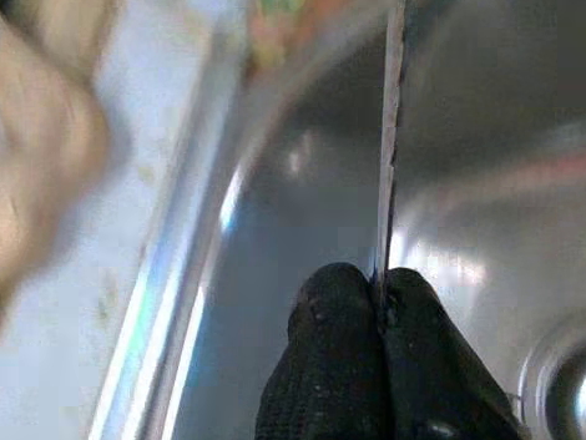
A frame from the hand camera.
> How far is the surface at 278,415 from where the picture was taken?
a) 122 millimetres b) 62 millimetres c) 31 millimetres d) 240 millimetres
b
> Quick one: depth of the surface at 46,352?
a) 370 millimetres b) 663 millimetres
a
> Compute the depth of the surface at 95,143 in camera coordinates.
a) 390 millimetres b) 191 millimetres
a
